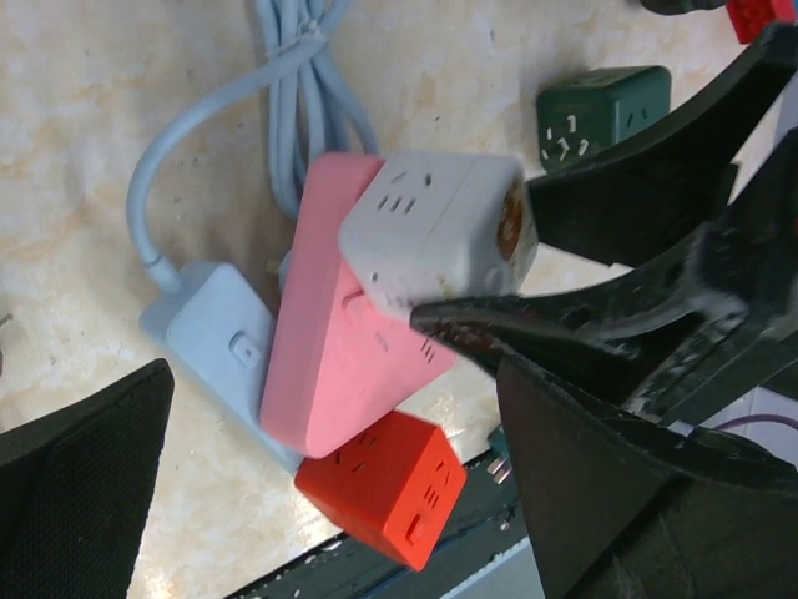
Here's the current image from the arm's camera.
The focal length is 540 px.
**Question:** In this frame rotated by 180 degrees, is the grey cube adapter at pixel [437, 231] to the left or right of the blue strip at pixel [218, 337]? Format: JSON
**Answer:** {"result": "left"}

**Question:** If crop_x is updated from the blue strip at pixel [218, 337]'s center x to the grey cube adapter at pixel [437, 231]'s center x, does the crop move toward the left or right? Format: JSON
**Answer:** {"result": "right"}

